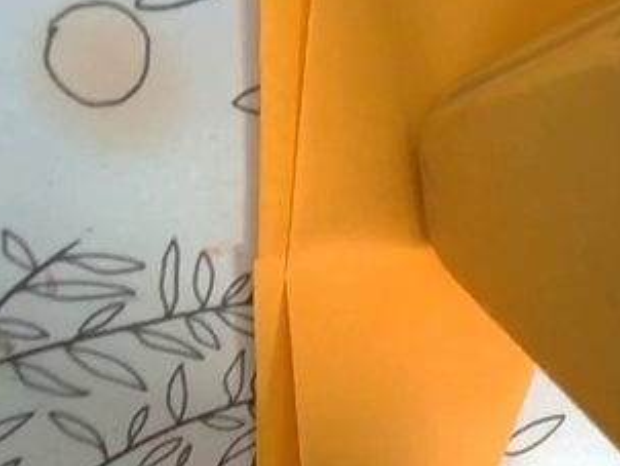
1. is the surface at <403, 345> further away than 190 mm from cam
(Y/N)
N
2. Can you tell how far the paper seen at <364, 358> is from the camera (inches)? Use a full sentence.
Relative to the camera, the paper seen at <364, 358> sits at a depth of 3.2 in.
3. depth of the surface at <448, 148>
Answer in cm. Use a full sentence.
Looking through the camera, the surface at <448, 148> is about 7.4 cm away.
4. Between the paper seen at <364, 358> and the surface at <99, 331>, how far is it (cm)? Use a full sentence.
The distance of the surface at <99, 331> from the paper seen at <364, 358> is about 2.6 cm.
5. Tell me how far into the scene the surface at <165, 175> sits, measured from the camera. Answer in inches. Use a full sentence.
The surface at <165, 175> sits 2.9 in from the camera.
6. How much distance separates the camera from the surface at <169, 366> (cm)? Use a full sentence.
The range from the camera to the surface at <169, 366> is 7.4 cm.
